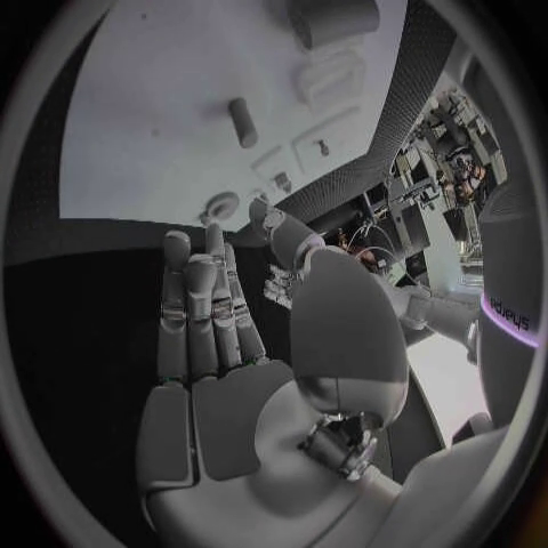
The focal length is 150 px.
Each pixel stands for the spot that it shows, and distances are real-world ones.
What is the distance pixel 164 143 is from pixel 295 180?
0.259 meters

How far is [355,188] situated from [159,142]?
0.628 metres

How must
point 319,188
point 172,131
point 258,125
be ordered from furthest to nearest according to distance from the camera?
point 319,188, point 258,125, point 172,131

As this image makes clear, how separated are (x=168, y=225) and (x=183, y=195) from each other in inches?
3.12

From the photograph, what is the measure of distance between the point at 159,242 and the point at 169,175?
0.182 metres

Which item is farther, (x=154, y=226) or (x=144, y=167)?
(x=154, y=226)

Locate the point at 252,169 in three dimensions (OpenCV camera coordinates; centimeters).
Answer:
(-2.6, -12.8, 21.6)

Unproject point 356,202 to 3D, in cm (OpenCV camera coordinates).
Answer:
(80.0, -51.8, 122.1)

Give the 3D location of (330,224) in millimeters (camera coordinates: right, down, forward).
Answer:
(597, -383, 1408)

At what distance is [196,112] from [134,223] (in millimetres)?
177

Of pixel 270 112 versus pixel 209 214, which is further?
pixel 209 214

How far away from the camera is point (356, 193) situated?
1.881 feet

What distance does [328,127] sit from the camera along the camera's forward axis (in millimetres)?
175

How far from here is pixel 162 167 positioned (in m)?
0.126

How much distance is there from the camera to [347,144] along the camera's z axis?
230 mm

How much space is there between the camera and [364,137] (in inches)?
8.78

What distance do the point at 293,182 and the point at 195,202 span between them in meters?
0.203

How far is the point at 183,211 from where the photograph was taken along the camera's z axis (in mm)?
225

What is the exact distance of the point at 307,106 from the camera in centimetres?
13.8

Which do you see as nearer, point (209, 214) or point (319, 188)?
point (209, 214)

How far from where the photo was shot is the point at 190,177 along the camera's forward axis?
16.5 cm

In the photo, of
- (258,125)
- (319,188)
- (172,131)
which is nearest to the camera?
(172,131)

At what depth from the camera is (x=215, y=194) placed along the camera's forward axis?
0.229 meters
